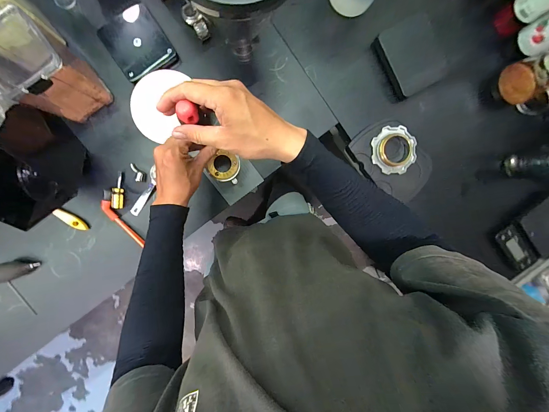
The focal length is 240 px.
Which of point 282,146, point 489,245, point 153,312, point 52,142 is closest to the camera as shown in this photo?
point 282,146

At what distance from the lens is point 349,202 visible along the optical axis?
30.4cm

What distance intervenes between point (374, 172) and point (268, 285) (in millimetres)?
418

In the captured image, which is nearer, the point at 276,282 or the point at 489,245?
the point at 276,282

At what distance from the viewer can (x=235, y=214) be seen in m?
1.56

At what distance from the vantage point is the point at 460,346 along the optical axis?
155 millimetres

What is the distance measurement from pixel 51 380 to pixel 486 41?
2548 mm

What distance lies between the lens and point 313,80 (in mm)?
549

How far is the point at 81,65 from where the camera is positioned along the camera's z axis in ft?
1.58

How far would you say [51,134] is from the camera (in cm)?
49.1

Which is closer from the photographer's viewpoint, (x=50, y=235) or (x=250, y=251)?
(x=250, y=251)

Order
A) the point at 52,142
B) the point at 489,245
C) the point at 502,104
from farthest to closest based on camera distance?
the point at 489,245
the point at 502,104
the point at 52,142

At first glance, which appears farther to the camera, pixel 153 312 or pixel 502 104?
pixel 502 104

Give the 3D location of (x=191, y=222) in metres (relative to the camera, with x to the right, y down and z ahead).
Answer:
(-0.198, 0.039, 0.561)

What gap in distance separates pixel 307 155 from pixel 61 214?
55.2 cm

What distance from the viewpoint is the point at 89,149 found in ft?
1.70

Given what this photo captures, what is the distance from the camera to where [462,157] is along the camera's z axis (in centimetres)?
61.1

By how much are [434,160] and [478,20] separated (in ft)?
1.09

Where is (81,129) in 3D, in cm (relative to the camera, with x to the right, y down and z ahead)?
(-42.6, -16.8, 52.2)

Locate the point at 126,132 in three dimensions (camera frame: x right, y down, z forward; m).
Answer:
(-0.332, -0.166, 0.530)

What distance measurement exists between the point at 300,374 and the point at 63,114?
623 mm

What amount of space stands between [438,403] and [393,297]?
0.08 m

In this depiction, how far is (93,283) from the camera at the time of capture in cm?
54.8
